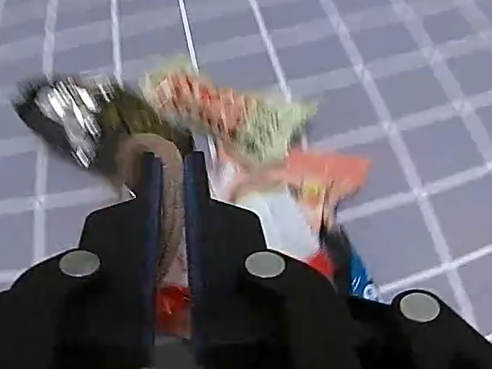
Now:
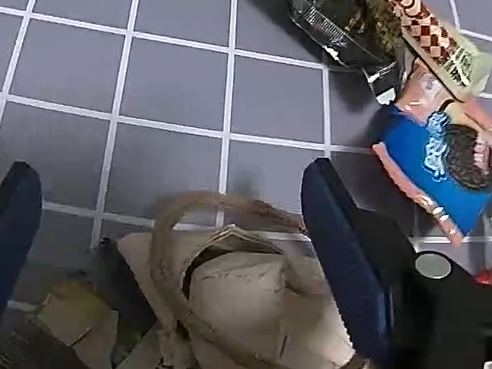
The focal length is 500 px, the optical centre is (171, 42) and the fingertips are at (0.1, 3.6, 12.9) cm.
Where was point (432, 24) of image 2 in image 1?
[221, 107]
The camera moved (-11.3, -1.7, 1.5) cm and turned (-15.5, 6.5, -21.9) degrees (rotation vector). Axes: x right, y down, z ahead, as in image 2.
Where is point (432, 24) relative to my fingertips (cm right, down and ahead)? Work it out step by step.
In image 1: (221, 107)
Lens distortion: too large to triangulate
Depth ≈ 19.3 cm
Right of the camera ≈ 11.2 cm
Down from the camera ≈ -0.8 cm
Offset = (right, down, depth) - fingertips = (11.2, -0.8, 19.3) - (0.1, 3.6, 12.9) = (11.1, -4.4, 6.4) cm
Between the fingers? no
